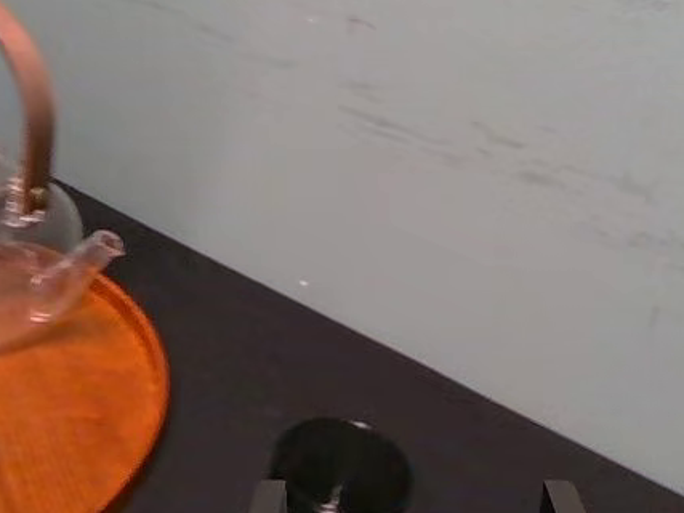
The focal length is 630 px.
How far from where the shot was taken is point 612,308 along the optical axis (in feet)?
1.411

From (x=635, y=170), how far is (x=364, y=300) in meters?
0.226

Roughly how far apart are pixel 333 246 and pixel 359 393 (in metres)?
0.134

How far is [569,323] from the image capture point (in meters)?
0.445

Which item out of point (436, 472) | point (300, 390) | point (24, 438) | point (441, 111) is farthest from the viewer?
point (441, 111)

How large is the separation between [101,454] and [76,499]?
0.101ft

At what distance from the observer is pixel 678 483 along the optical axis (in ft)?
1.431

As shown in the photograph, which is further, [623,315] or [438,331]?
[438,331]

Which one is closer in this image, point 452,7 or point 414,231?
point 452,7

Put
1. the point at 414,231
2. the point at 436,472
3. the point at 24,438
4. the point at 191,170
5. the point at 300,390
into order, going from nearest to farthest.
the point at 24,438, the point at 436,472, the point at 300,390, the point at 414,231, the point at 191,170

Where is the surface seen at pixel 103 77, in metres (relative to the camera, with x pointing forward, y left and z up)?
(0.575, 0.205, 0.153)

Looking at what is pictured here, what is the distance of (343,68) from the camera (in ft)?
1.557

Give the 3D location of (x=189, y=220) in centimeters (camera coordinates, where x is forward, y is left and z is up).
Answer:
(57.2, 13.3, 3.1)

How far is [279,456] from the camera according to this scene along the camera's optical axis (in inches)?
11.02

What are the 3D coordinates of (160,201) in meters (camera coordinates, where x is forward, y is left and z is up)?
(0.580, 0.160, 0.048)

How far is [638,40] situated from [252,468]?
0.343 metres

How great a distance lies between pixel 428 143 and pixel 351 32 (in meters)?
0.096

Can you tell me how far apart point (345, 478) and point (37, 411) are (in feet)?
0.542

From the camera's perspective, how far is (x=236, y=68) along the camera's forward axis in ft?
1.687

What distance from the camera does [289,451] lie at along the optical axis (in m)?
0.301

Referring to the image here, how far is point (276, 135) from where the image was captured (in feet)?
1.682

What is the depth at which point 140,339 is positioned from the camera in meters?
0.410

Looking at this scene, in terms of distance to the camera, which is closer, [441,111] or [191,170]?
[441,111]
